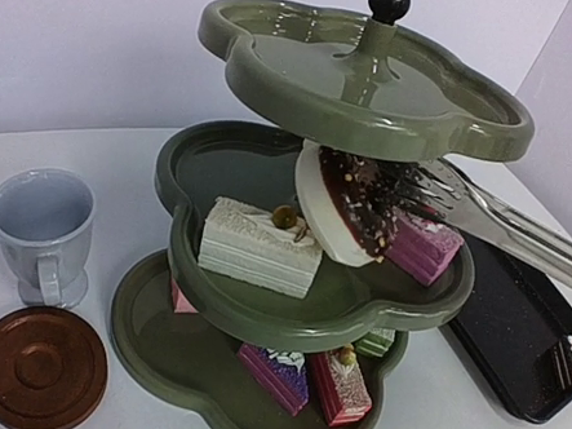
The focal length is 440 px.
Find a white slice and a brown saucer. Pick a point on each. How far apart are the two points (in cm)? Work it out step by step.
White slice: at (324, 221), depth ≈ 20.5 cm
Brown saucer: at (40, 370), depth ≈ 28.5 cm
Gap across the image ≈ 23.4 cm
Depth gap = 28.5 - 20.5 = 8.0 cm
Total distance = √(gap across the image² + depth gap²) = √(23.4² + 8.0²) = 24.7 cm
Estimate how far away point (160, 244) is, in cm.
42.6
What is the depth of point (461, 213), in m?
0.21
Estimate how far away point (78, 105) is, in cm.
51.0
